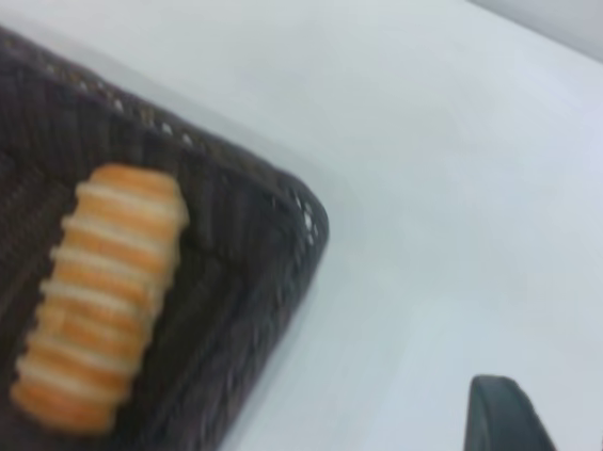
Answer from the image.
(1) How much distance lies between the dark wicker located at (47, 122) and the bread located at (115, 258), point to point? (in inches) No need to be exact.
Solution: Approximately 4 in.
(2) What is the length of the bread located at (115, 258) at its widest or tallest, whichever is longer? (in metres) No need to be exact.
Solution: Approximately 0.14 m.
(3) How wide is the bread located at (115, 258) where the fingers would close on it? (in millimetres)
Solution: Approximately 59 mm.
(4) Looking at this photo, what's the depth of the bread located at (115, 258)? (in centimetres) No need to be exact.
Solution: Approximately 33 cm.
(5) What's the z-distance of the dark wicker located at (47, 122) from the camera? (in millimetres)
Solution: Approximately 365 mm.
